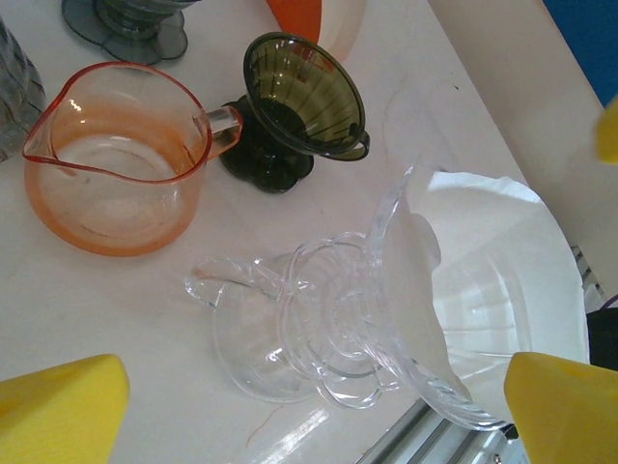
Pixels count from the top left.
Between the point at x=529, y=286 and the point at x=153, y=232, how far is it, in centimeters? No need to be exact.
23 cm.
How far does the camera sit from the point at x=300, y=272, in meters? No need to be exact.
0.21 m.
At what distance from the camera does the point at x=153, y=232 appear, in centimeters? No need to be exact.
26 cm.
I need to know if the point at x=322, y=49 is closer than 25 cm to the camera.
No.
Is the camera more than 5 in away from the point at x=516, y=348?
Yes.
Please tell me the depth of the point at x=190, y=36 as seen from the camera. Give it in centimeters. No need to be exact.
35 cm.
